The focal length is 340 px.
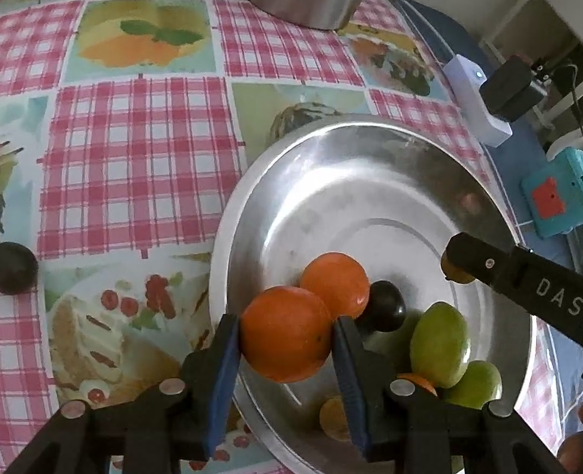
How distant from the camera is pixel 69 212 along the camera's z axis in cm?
15.1

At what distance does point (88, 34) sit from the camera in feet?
0.625

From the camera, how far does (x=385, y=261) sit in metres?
0.208

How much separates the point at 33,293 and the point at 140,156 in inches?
3.84

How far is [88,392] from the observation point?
125 millimetres

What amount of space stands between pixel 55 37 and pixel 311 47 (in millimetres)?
221

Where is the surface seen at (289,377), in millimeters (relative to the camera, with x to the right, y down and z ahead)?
(-1, 49, 109)

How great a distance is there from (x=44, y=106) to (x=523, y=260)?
27.0 centimetres

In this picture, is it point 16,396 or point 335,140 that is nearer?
point 16,396

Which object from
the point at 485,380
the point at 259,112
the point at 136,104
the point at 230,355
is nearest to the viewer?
the point at 230,355

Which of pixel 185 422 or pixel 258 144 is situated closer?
pixel 185 422

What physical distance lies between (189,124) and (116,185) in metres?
0.060

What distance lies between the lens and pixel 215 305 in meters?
0.132

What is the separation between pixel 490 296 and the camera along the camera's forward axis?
222 millimetres

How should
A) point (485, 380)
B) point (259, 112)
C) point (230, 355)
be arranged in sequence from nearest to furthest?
1. point (230, 355)
2. point (485, 380)
3. point (259, 112)

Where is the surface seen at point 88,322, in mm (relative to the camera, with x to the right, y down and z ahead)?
(-98, 42, 137)

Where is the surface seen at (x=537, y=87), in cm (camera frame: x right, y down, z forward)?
(24.4, -14.6, 23.9)

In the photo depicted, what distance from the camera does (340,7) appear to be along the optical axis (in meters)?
0.266

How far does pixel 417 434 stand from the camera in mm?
57

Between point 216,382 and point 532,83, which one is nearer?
point 216,382

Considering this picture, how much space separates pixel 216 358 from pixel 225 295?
4.9 centimetres

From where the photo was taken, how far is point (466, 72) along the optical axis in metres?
0.310

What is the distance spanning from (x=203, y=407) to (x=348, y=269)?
0.108 meters
